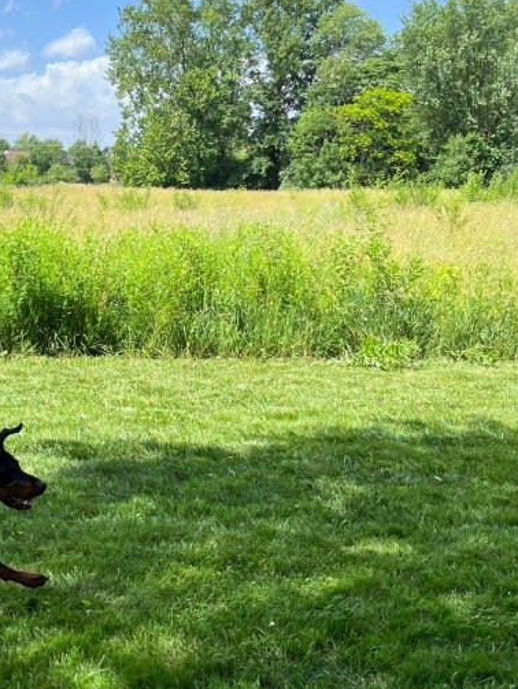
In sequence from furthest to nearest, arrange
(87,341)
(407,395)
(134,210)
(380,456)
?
(134,210)
(87,341)
(407,395)
(380,456)

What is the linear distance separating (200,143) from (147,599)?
154ft

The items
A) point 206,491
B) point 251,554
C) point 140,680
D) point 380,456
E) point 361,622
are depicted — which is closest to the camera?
point 140,680

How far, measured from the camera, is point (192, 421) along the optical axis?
5616 mm

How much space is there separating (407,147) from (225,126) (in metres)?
13.5

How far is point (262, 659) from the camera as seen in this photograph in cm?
259

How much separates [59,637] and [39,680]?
0.24m

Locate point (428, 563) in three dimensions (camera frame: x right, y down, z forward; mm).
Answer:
(678, 894, 3440)

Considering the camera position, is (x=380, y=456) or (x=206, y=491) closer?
(x=206, y=491)

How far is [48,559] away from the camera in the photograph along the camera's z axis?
318 centimetres

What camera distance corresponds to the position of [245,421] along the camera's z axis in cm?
566

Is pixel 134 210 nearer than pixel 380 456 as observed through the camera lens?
No

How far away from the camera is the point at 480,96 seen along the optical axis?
37.3 meters

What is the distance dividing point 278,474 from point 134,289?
428cm

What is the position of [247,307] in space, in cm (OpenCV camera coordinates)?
(-14, -39, 846)

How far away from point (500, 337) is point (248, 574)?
6194 mm

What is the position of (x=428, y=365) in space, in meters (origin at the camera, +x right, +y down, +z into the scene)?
(1.61, 0.19, 8.15)

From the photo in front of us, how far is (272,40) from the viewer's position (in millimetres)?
52810

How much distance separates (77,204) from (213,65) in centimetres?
3811

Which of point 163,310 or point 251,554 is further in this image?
point 163,310

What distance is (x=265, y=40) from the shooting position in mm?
52848

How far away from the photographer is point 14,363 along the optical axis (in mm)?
7382

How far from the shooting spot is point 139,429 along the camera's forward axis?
5.30 m
